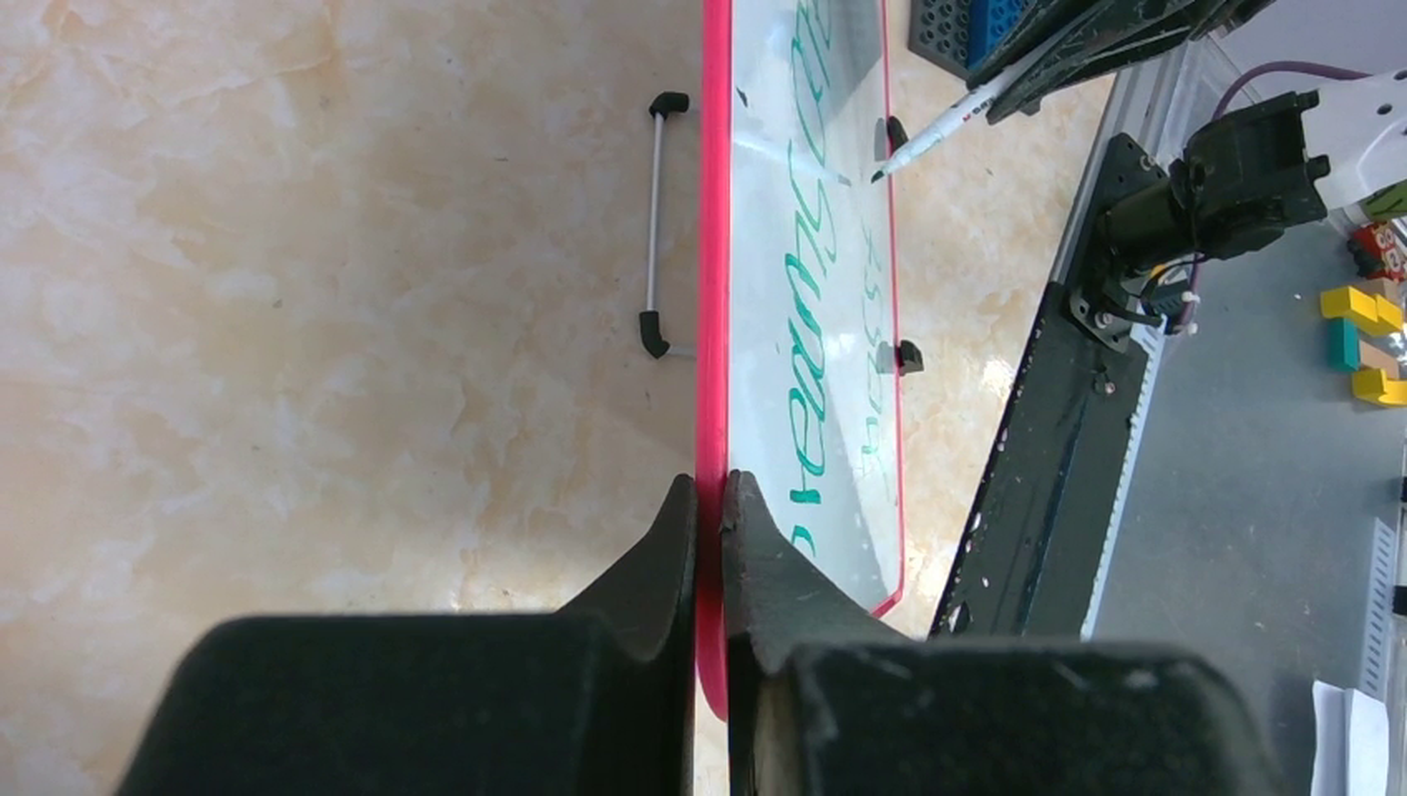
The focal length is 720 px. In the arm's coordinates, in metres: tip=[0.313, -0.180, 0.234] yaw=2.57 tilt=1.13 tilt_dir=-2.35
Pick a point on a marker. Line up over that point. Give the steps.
Marker: pixel (974, 103)
Where the gripper would land: (531, 528)
Offset right in the picture ≈ 0.152 m
Offset up in the picture ≈ 0.178 m
Picture right, in the arm's axes = (cos(yaw), sin(yaw)) = (cos(2.57), sin(2.57)) = (-0.841, 0.541)
Picture up, in the arm's axes = (-sin(yaw), cos(yaw)) = (-0.541, -0.841)
Move = offset right * picture right + offset up * picture up = 0.152 * (-0.841, 0.541) + 0.178 * (-0.541, -0.841) = (-0.224, -0.067) m
Goal = tip + move = (0.313, -0.180) + (-0.224, -0.067) = (0.089, -0.247) m
Distance to move = sqrt((-0.224)^2 + (-0.067)^2) = 0.234 m
Lined up to begin with (within 0.02 m)? 0.234 >= 0.02, so no
